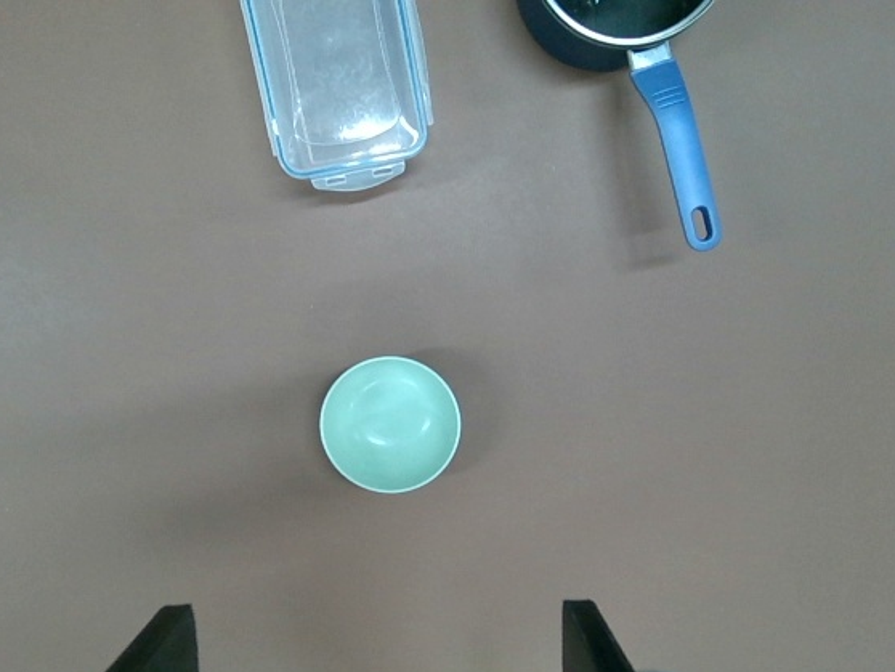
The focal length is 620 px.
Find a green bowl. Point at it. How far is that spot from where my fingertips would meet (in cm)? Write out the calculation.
Where the fingertips would meet: pixel (380, 613), depth ≈ 16.4 cm
Green bowl: pixel (390, 412), depth ≈ 63.1 cm
Ahead = object depth - fingertip depth = 63.1 - 16.4 = 46.7 cm
Right of the fingertips ≈ -2.0 cm
Down from the fingertips ≈ -3.4 cm
Total distance = √(ahead² + right² + down²) = √(46.7² + (-2.0)² + (-3.4)²) = 46.9 cm
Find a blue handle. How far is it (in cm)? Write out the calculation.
Pixel: (661, 84)
Edge pixels: (653, 64), (714, 246)
Apparent span = √((714 - 653)² + (246 - 64)²) = 192 px
True span ≈ 16.2 cm
Depth = focal length · true span / apparent span = 620 · 16.2 / 192 = 52.3 cm
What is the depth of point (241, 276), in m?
0.61
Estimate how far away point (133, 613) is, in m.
0.68
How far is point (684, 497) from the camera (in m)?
0.66
